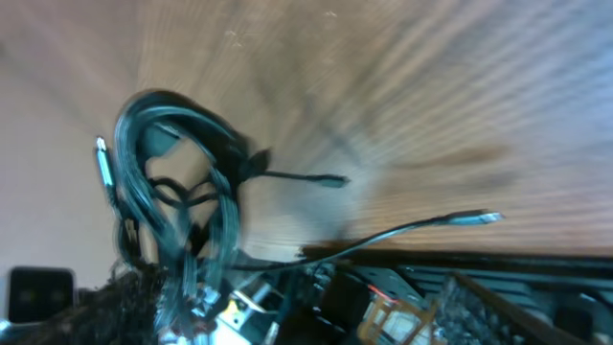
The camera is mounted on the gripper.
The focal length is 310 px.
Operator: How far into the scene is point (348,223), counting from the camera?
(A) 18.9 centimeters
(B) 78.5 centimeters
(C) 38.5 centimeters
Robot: C
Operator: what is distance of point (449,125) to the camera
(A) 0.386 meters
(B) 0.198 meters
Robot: B
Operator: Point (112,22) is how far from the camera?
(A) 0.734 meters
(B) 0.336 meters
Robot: B
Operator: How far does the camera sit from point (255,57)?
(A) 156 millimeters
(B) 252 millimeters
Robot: B
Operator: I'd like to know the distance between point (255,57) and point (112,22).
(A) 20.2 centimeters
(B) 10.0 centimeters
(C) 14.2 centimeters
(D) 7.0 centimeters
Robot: A
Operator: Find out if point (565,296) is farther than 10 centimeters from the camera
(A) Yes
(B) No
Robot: A
